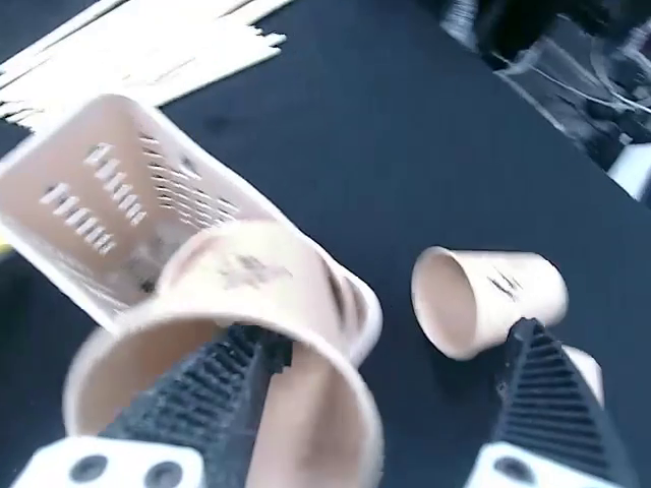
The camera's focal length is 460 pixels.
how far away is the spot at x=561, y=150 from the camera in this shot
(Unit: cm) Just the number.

42.7

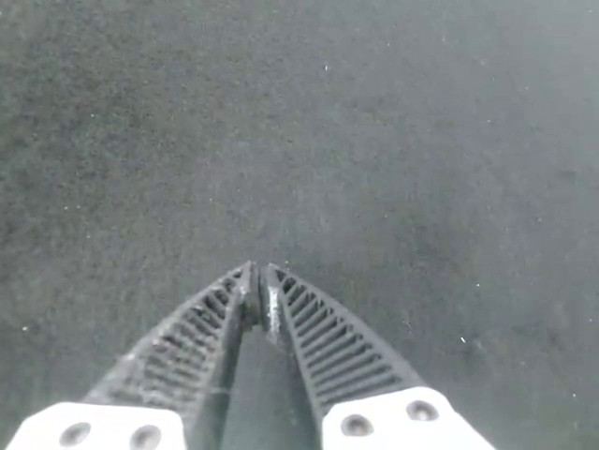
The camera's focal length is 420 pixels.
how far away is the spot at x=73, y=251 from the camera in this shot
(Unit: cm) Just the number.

15.4

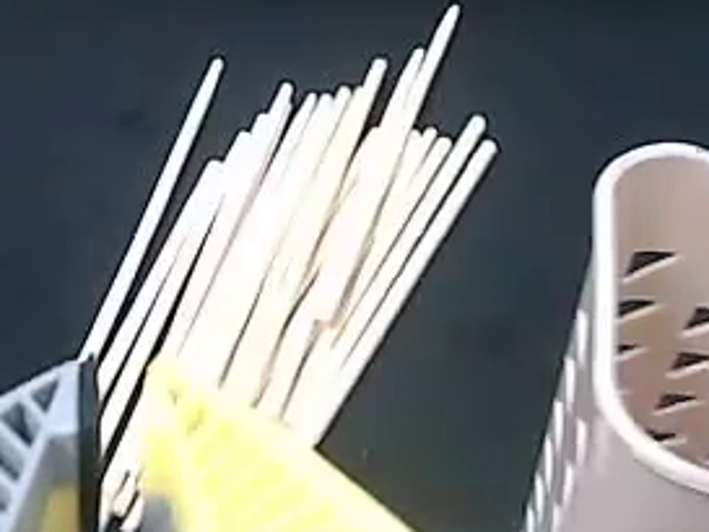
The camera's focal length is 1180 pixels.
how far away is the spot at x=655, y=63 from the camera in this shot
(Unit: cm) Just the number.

48.6

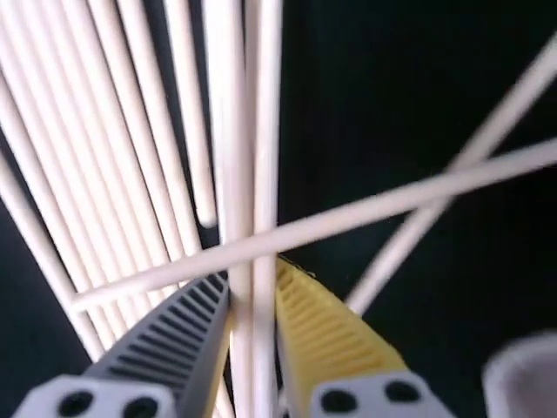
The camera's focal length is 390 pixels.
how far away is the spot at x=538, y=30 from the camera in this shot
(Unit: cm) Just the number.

10.0

